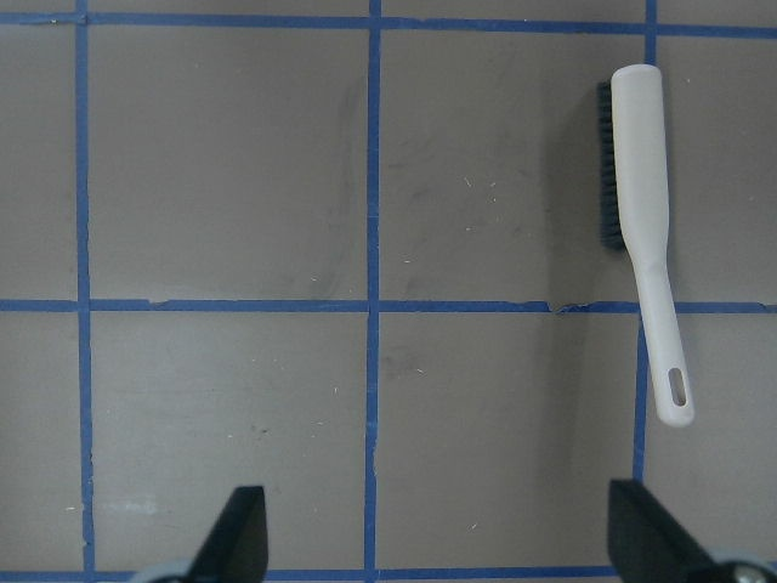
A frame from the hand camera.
### Fingertips to the white brush handle at (637, 94), what's the distance? A rough figure will do.
About 15 inches

